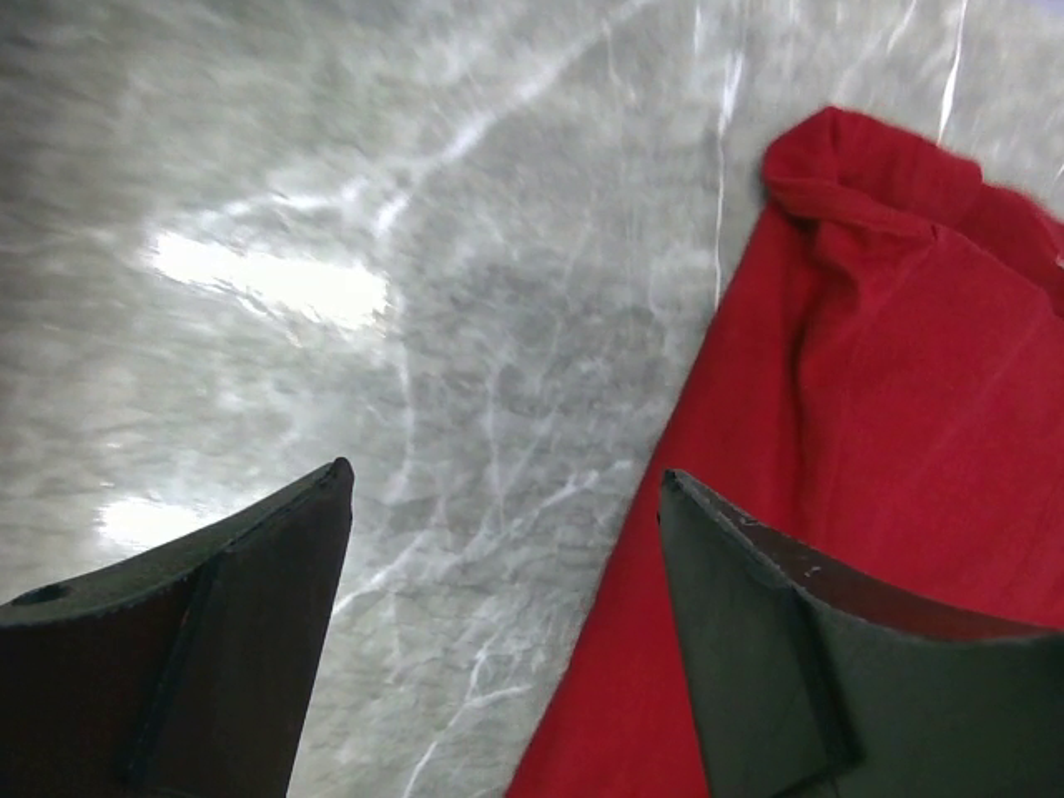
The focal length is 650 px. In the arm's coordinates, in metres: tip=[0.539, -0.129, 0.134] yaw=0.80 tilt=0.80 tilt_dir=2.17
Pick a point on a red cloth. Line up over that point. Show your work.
Red cloth: at (873, 394)
Spot straight below the gripper: (459, 418)
Offset right in the image ≈ 0.180 m
Offset up in the image ≈ 0.010 m
Image right, in the arm's axes = (cos(yaw), sin(yaw)) = (cos(0.80), sin(0.80)) = (0.697, 0.717)
Image up, in the arm's axes = (-sin(yaw), cos(yaw)) = (-0.717, 0.697)
Move = offset right · image right + offset up · image up = 0.180 · (0.697, 0.717) + 0.010 · (-0.717, 0.697) = (0.118, 0.136) m
Target = tip + move = (0.539, -0.129) + (0.118, 0.136) = (0.657, 0.007) m
Distance to move = √(0.118² + 0.136²) = 0.180 m
Lined up before moving (within 0.02 m)? 0.180 ≥ 0.02, so no
